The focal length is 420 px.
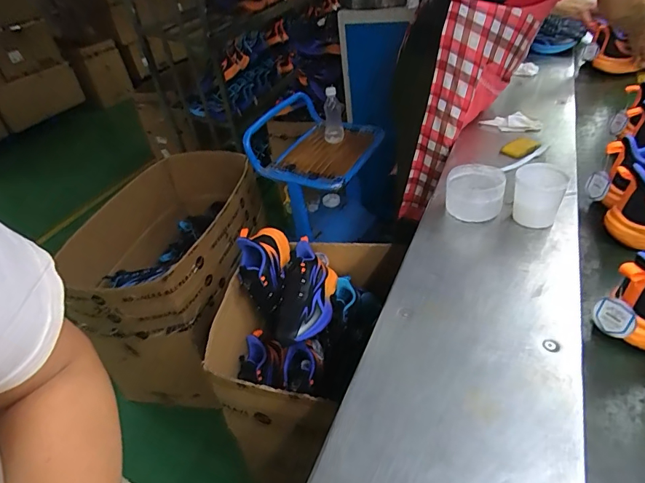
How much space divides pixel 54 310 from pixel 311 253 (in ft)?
2.340

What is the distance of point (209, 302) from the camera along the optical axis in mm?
1152

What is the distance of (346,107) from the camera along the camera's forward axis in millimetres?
1589

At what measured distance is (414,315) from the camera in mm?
565

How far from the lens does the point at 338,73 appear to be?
156.6 centimetres

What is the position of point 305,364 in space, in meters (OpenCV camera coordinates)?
(-0.037, 0.267, 0.914)

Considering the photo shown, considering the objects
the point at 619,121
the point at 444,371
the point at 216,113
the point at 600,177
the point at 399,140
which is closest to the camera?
the point at 444,371

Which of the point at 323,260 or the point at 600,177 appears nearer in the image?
the point at 600,177

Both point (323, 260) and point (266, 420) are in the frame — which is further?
point (323, 260)

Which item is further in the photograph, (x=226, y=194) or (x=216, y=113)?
(x=216, y=113)

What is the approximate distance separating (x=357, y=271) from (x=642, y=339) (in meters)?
0.585

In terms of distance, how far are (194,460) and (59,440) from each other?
95.0cm

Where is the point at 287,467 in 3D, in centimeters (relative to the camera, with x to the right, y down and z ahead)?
(-6.8, 43.4, 80.7)

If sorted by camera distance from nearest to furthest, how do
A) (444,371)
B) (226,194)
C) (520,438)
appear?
(520,438) < (444,371) < (226,194)

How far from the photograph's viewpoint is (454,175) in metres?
0.728

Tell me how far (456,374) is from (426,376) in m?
0.033

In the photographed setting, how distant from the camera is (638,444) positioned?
420 mm

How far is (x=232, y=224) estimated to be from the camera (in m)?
1.233

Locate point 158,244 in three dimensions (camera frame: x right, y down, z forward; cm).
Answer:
(-63.1, 1.3, 161.7)

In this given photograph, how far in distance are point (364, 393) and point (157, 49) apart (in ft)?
6.273

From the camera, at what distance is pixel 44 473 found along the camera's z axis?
24.2cm

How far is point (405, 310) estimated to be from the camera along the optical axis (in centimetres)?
57.0

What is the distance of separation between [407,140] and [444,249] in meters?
0.710
